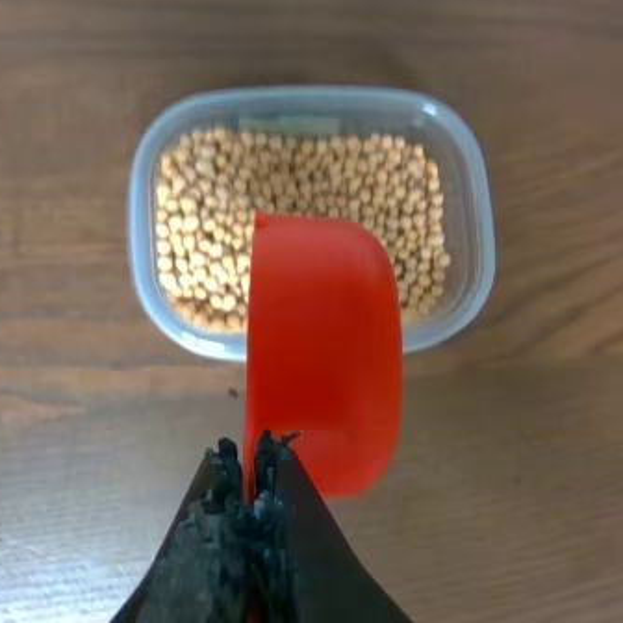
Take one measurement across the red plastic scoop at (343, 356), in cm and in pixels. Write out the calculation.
Physical size ≈ 2.9 cm
Opposite edges: (249, 354), (401, 358)
Size in the image = √((401 - 249)² + (358 - 354)²) = 152 px
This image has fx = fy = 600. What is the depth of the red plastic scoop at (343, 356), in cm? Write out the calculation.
Distance from the camera = focal length · physical size / size in the image = 600 · 2.9 / 152 = 11.4 cm
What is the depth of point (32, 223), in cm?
32.1
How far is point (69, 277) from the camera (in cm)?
31.9
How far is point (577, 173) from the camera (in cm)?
35.5
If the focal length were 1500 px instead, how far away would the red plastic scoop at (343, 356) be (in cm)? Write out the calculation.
Distance from the camera = focal length · physical size / size in the image = 1500 · 2.9 / 152 = 28.6 cm
